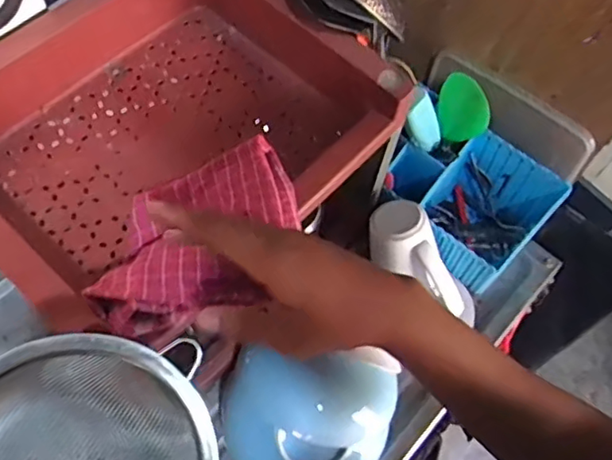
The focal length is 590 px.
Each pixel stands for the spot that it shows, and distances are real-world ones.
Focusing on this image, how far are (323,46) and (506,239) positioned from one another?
0.351 metres

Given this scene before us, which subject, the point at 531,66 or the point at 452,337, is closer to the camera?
the point at 452,337

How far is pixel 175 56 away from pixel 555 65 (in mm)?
386

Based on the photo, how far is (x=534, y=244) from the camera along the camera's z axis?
2.475 ft

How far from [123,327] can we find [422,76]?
0.473 m

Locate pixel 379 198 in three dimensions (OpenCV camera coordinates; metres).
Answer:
(0.087, -0.037, 0.694)

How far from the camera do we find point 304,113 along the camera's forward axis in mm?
597

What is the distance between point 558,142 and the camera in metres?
0.622

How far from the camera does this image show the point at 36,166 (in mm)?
550

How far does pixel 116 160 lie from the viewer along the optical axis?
0.560m

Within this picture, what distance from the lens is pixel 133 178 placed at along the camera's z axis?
0.552 m

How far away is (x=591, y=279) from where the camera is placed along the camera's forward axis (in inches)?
31.26

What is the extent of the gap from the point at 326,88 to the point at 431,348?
1.011ft

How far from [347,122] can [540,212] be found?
0.266m

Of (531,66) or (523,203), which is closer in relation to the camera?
(531,66)

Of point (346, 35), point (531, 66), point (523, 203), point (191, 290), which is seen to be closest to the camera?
point (191, 290)

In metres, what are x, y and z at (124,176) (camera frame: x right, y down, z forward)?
(-0.172, -0.051, 0.554)

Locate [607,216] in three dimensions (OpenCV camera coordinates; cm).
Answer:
(41.2, -1.8, 80.1)

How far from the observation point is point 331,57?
55.5 cm

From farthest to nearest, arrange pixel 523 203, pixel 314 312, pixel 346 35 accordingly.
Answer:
1. pixel 523 203
2. pixel 346 35
3. pixel 314 312

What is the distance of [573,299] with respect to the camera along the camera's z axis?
0.851 meters

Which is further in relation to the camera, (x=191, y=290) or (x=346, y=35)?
(x=346, y=35)

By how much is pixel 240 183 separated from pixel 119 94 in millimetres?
191
